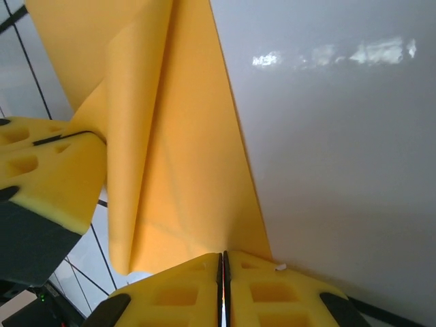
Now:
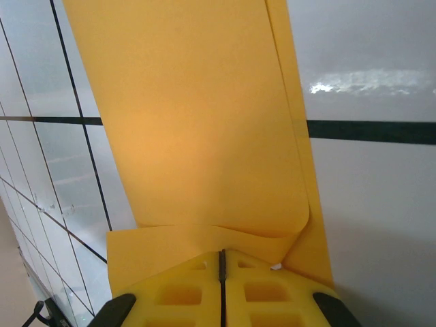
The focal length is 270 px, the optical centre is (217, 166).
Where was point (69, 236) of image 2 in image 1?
hidden
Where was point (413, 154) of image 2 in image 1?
out of view
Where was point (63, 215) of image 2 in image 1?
hidden
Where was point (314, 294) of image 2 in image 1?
on the gripper
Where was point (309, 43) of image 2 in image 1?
out of view
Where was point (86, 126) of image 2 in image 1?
[16, 24]
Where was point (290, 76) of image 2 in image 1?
out of view
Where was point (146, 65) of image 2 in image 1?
out of view
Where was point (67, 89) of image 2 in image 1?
out of view
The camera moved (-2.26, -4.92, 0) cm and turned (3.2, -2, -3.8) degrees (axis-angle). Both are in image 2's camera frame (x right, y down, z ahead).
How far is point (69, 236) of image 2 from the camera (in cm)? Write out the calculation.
Same point in image 1: hidden, so can't triangulate
Depth ≈ 24.0 cm
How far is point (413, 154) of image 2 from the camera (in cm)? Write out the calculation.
Same point in image 1: out of view, so can't triangulate
Depth ≈ 4.8 cm
